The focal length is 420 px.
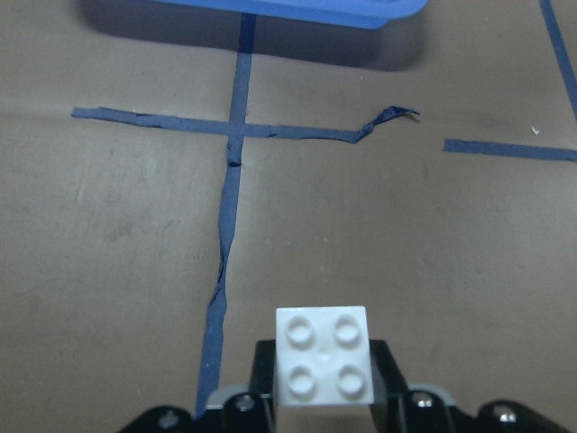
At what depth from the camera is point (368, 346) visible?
139 mm

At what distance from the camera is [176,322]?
0.214 m

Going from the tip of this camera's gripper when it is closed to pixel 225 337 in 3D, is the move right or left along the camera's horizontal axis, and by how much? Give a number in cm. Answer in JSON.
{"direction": "left", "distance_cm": 4.6}

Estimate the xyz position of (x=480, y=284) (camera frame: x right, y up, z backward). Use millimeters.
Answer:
(105, -40, -236)

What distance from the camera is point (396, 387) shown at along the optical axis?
11.9 cm

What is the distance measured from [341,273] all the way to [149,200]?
11.8 centimetres

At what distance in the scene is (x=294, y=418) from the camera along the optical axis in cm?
20.0

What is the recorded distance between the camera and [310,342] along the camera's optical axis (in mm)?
139

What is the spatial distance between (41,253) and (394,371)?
0.194 metres

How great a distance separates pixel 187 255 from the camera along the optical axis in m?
0.229

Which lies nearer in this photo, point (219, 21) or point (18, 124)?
point (18, 124)

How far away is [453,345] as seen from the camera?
22.0 cm

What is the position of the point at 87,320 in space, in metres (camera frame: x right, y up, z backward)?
(-0.105, -0.054, -0.211)

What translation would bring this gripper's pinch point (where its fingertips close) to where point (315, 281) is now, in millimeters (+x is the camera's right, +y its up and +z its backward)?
(1, 23, -69)

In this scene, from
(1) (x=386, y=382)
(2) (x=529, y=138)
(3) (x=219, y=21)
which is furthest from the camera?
(3) (x=219, y=21)

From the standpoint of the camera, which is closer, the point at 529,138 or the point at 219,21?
the point at 529,138

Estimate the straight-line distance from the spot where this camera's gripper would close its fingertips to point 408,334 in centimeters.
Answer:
7.9

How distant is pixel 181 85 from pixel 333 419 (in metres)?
0.221

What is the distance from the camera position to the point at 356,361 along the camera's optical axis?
0.138 metres

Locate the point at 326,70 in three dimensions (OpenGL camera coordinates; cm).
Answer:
(2.3, 10.0, -29.3)

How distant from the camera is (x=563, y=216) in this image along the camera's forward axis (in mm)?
260

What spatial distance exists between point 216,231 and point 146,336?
6.6 cm

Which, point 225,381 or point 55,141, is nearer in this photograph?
point 225,381

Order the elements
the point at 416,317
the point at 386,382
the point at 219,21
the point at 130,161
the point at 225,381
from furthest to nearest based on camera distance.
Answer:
the point at 219,21, the point at 130,161, the point at 416,317, the point at 225,381, the point at 386,382

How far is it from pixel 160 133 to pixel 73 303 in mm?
111

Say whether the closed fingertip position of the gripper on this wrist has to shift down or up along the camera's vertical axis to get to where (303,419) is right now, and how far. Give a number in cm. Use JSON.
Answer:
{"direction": "down", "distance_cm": 3.9}

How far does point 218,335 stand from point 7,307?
10.8cm
